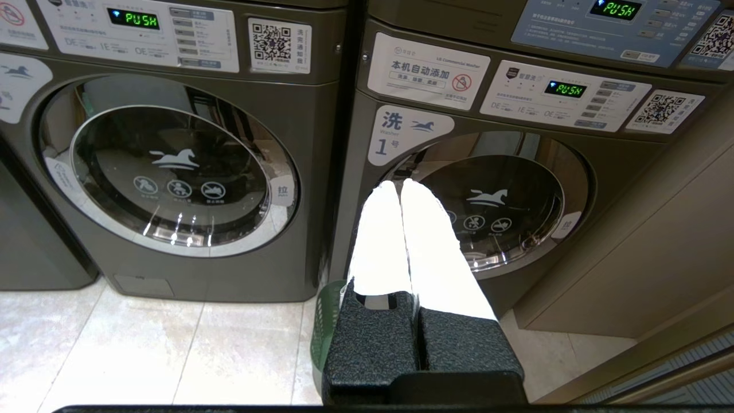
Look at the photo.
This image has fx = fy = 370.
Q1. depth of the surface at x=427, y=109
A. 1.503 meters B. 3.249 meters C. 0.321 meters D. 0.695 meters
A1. D. 0.695 meters

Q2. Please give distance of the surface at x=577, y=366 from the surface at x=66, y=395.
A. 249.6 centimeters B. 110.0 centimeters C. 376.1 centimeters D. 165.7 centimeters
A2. D. 165.7 centimeters

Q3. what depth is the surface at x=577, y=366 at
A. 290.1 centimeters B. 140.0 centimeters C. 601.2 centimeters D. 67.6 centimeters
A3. B. 140.0 centimeters

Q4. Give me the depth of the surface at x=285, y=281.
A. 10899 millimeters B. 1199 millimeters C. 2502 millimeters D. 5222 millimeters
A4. B. 1199 millimeters

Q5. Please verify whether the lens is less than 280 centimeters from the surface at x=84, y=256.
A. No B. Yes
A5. B. Yes

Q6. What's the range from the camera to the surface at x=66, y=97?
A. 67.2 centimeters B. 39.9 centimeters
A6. A. 67.2 centimeters

